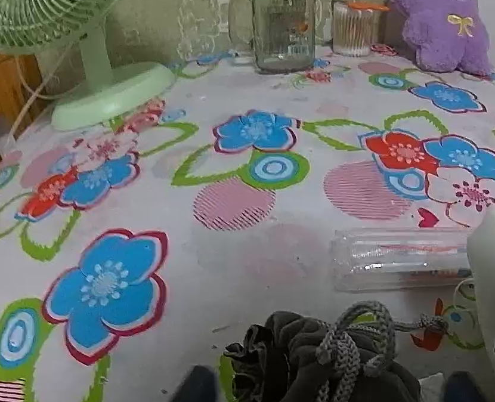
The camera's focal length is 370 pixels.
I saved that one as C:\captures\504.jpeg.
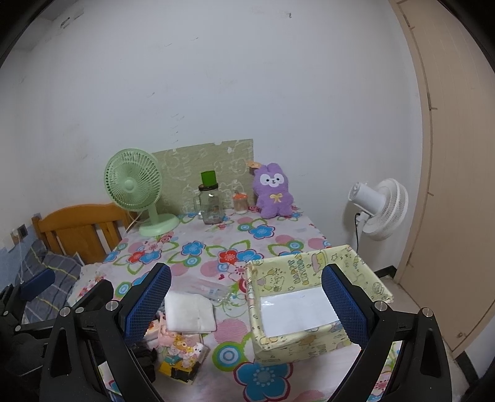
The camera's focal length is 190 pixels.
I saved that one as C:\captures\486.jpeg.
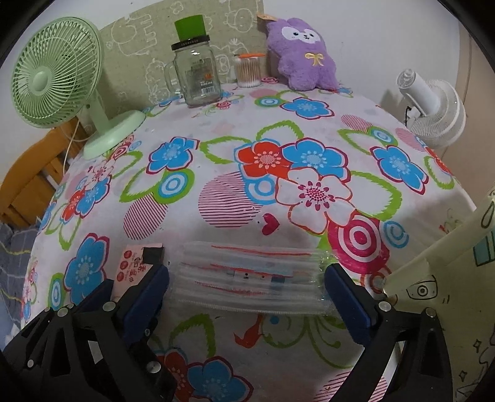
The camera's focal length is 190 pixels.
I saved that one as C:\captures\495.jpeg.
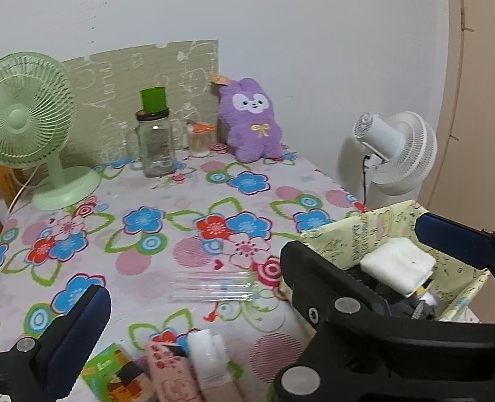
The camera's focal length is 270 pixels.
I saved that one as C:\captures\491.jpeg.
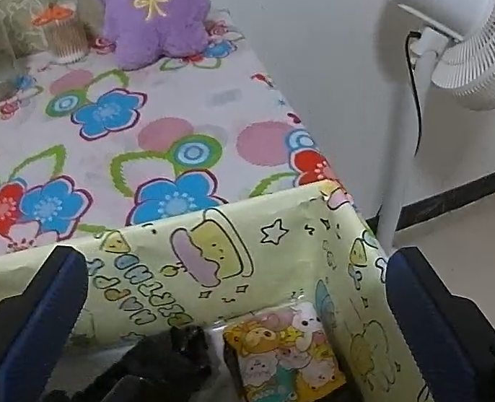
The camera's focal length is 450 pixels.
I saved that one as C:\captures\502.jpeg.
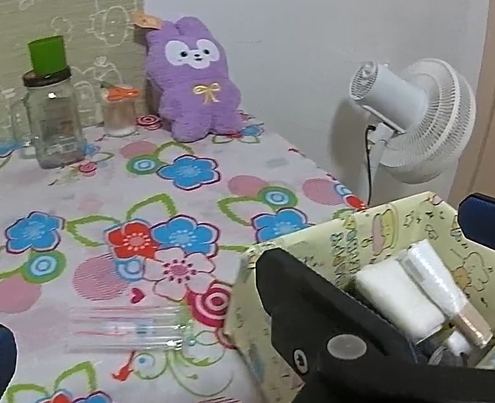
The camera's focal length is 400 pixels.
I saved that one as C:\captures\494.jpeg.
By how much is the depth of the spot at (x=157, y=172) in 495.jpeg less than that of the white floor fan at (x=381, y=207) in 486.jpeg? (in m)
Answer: 0.450 metres
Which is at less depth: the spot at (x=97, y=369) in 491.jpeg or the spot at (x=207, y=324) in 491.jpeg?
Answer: the spot at (x=97, y=369) in 491.jpeg
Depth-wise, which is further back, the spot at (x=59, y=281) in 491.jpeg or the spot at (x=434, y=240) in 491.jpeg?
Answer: the spot at (x=59, y=281) in 491.jpeg
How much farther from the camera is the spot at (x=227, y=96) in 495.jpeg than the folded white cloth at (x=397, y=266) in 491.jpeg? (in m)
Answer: 0.076 metres
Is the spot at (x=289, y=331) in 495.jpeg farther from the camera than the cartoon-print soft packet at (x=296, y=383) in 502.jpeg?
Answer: no
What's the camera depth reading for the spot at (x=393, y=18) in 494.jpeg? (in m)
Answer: about 0.873 metres
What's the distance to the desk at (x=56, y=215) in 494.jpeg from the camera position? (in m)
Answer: about 0.435 metres
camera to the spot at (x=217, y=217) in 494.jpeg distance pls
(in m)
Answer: about 0.449 metres
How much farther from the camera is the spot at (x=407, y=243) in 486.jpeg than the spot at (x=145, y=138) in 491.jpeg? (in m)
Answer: 0.436 metres
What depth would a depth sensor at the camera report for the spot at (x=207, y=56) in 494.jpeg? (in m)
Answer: about 0.609 metres
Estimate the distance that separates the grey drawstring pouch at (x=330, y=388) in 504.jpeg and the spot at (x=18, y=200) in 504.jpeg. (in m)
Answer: about 0.328 metres
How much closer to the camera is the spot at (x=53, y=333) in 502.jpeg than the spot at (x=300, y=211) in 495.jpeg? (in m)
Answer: 0.057 metres
